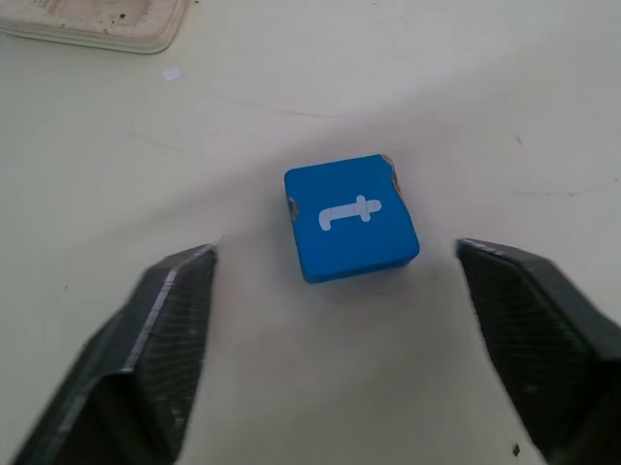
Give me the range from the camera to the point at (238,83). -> 13.1 cm
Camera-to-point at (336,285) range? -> 10.5 cm
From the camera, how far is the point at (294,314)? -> 10.2 cm
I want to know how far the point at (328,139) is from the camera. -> 12.3 cm
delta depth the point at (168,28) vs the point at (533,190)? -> 2.3 cm
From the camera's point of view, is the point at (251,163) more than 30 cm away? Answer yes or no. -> No
